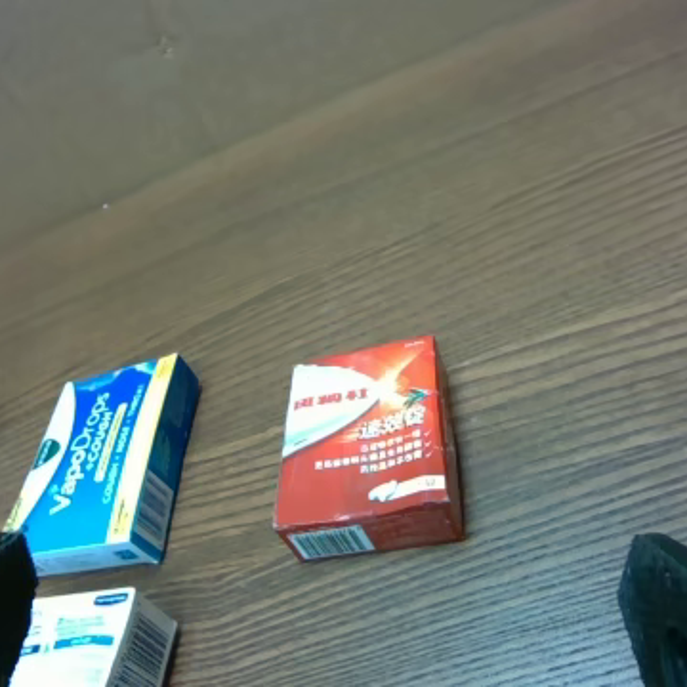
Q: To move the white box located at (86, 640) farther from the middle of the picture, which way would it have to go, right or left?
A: left
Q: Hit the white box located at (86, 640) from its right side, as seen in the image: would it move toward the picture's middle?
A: no
